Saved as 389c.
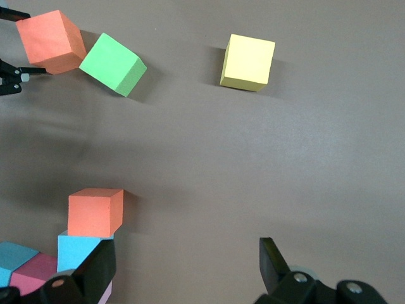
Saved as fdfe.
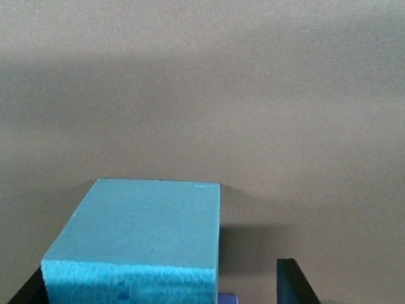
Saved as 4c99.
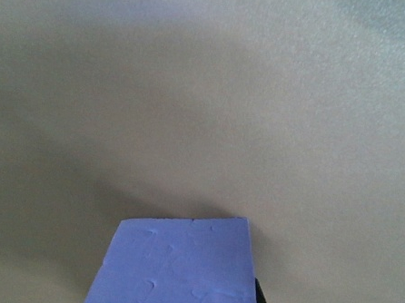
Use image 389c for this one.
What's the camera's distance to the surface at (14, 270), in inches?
The surface at (14, 270) sits about 14.0 inches away.
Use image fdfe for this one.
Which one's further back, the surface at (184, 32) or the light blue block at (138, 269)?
The surface at (184, 32), it's more distant.
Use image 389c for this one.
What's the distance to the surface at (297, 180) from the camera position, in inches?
About 16.3 inches from the camera.
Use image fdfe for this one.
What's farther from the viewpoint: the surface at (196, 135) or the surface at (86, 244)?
The surface at (196, 135), it's more distant.
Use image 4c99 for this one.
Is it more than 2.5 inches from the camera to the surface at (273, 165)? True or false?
True
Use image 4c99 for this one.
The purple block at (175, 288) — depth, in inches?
4.4 inches or so.
